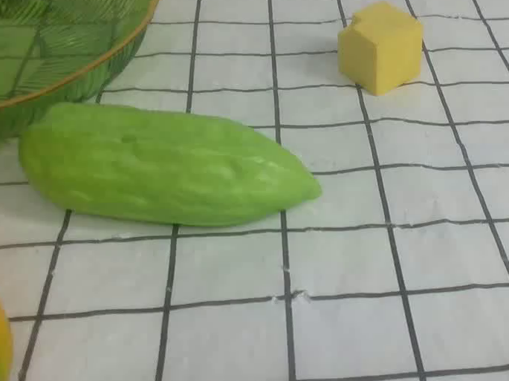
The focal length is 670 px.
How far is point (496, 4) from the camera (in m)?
0.482
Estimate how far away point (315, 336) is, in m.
0.262
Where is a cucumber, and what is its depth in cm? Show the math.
Pixel: (124, 163)
Opposite edges: (19, 150), (319, 185)
Apparent span = √((319 - 19)² + (185 - 150)²) = 302 px
Physical span ≈ 13.0 cm
Depth = focal length · physical span / apparent span = 670 · 13.0 / 302 = 28.8 cm
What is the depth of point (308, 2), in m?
0.472
